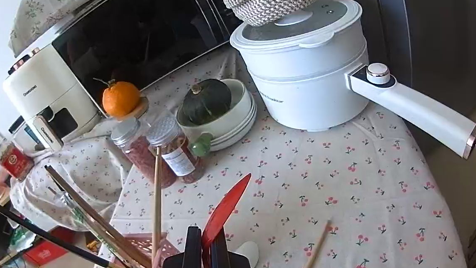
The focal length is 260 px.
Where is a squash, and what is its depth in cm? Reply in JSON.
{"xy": [206, 102], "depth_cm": 46.5}
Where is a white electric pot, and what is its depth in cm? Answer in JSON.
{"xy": [306, 61], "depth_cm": 31.5}
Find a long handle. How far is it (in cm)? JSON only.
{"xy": [418, 108], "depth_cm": 22.5}
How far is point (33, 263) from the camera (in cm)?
101.6
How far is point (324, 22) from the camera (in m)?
0.307
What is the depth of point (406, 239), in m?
0.233
